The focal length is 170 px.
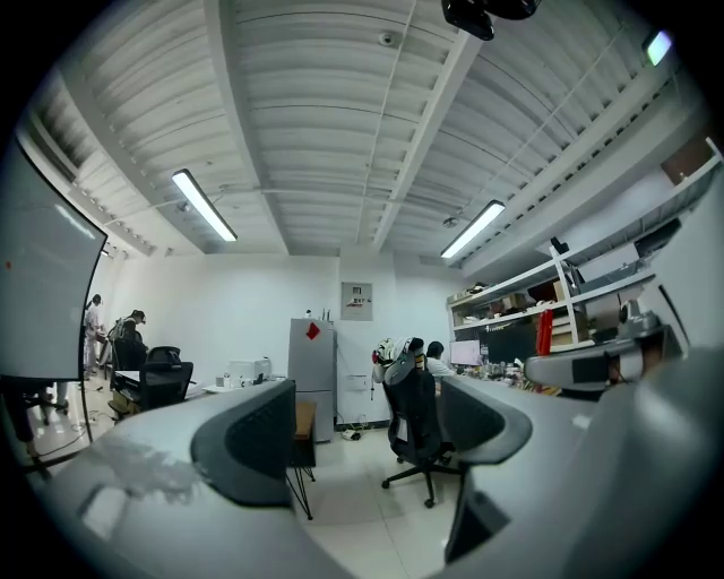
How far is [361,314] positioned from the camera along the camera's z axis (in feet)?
7.956

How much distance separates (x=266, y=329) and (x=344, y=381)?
1359 millimetres

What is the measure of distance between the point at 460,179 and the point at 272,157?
6.469 ft

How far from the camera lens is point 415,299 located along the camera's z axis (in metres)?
2.891

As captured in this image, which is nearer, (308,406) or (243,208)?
(308,406)

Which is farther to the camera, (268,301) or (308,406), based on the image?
(268,301)

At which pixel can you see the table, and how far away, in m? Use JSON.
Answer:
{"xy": [304, 421], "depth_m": 0.845}

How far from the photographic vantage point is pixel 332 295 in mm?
2630

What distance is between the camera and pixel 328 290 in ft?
8.679

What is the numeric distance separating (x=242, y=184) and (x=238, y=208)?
0.447m

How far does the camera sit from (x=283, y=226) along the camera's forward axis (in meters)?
2.220

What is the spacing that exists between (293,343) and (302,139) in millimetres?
2027

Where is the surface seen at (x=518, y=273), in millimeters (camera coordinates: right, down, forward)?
(3136, -434, 2872)

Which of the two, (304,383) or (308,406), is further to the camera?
(304,383)

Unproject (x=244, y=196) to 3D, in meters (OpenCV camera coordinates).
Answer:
(-1.487, -1.182, 1.632)

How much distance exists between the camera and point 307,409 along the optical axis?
40.94 inches

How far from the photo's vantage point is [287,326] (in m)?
2.360

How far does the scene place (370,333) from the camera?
2.378 metres
